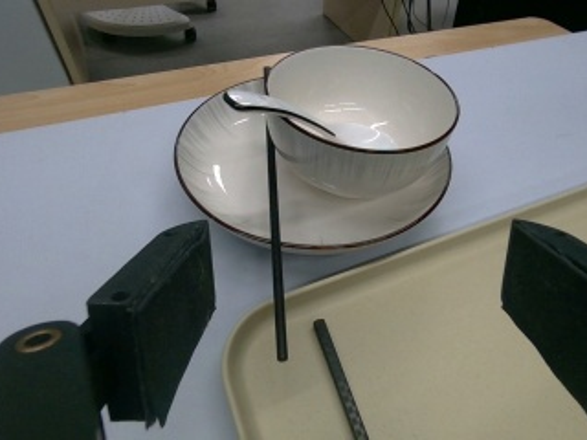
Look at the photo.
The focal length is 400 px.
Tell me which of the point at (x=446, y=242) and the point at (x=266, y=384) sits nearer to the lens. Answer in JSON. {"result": "point at (x=266, y=384)"}
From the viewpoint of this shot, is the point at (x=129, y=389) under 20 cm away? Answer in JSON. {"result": true}
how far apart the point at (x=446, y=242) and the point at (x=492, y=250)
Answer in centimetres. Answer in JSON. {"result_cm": 3.5}
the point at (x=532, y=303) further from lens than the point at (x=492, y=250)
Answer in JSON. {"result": false}
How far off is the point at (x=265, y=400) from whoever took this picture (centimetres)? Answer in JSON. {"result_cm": 18.3}
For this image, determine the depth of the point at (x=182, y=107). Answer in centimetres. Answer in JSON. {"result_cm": 34.6}
